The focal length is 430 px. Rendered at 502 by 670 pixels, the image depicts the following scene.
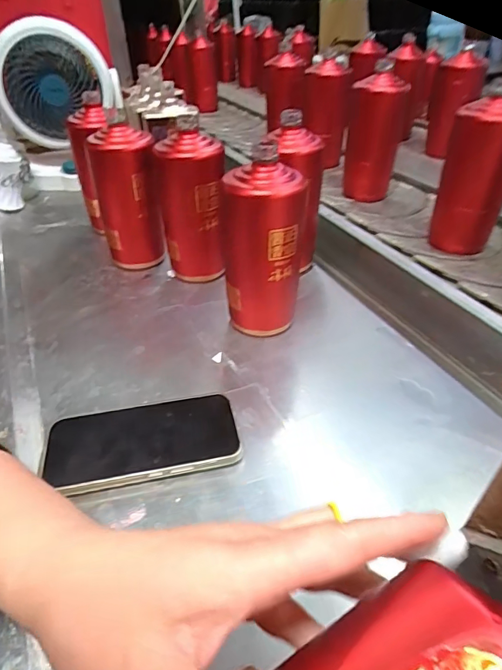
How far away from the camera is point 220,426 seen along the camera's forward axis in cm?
36.6

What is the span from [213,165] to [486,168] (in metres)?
0.320

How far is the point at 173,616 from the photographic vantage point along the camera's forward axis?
142 mm

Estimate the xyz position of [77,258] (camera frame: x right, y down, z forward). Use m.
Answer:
(-0.258, -0.114, 0.644)

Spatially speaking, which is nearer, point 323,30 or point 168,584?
point 168,584

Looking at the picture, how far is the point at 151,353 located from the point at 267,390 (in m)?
0.140

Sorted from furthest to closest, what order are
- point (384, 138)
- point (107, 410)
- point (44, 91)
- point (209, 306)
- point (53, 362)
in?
point (44, 91) → point (384, 138) → point (209, 306) → point (53, 362) → point (107, 410)

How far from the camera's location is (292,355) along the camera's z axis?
0.470 metres

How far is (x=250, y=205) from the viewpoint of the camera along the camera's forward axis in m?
0.403

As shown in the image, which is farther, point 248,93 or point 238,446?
point 248,93

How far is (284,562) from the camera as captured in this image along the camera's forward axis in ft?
0.513

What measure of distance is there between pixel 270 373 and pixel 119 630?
32.1 centimetres

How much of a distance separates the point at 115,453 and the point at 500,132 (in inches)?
20.49

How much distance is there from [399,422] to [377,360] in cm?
8.1

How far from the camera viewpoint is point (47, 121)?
0.805 m

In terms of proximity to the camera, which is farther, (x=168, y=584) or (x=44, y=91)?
(x=44, y=91)

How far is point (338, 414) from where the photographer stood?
0.407 metres

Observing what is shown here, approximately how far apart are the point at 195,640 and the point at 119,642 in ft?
0.084

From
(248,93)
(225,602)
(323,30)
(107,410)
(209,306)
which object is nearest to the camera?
(225,602)

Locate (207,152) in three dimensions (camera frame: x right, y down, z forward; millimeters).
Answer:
(-51, -209, 498)

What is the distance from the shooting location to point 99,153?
52.0 centimetres

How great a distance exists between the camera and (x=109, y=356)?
0.464 metres

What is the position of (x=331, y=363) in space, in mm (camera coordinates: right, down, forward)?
(85, 30, 457)
